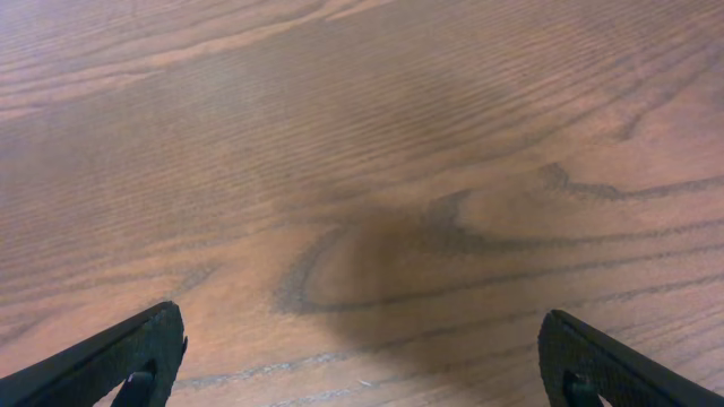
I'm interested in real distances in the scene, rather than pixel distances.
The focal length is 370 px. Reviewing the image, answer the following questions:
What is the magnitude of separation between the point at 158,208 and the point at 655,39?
1.161 ft

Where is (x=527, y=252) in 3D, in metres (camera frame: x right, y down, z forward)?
(0.093, 0.028, 0.201)

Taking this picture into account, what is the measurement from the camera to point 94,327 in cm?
21.5

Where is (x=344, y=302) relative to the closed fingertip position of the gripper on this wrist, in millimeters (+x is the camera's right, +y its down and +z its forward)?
(-8, 21, 108)

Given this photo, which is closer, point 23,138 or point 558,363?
point 558,363

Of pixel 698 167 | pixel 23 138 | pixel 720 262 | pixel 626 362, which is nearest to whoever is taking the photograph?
pixel 626 362

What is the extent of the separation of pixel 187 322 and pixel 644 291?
246 mm

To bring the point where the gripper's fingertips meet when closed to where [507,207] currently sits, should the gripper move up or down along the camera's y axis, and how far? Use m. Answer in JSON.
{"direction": "up", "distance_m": 0.032}

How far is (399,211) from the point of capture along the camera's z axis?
0.723ft

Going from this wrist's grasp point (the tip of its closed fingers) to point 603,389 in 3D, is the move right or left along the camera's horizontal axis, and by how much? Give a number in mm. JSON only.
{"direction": "right", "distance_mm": 47}

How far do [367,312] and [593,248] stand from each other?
127 millimetres

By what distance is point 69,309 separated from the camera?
0.729 feet

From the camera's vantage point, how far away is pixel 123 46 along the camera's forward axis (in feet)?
1.04

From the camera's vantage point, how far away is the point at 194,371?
0.20m

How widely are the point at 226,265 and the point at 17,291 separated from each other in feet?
0.46

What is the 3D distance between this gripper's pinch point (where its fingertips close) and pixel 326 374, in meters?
0.11

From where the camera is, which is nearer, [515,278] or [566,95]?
[515,278]

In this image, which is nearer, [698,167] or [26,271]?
[698,167]

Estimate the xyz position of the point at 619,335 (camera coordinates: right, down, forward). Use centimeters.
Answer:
(12.8, 6.6, 17.9)

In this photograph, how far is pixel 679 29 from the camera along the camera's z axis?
0.810 feet

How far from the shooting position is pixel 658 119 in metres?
0.22

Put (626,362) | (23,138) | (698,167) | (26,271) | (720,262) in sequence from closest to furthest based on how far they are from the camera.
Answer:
(626,362) → (720,262) → (698,167) → (26,271) → (23,138)

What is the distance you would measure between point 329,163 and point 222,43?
0.507 ft

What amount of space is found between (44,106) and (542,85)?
386 mm

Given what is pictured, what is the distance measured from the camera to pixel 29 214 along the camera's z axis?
10.07 inches

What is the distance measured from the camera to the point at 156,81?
11.59 inches

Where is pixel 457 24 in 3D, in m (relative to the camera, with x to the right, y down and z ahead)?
(0.075, -0.134, 0.276)
